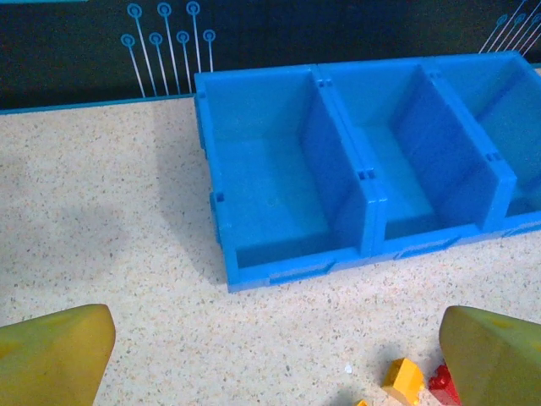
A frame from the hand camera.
Is the small red lego less than 0.25m away from the gripper tips or not? Reply YES or NO.
NO.

Are you pointing at the blue tray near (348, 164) closely enough that the miss is under 0.04m? Reply YES or NO.
NO.

How far should I advance the hand so its fingertips are level with the blue tray, in m?
Roughly 0.255m.

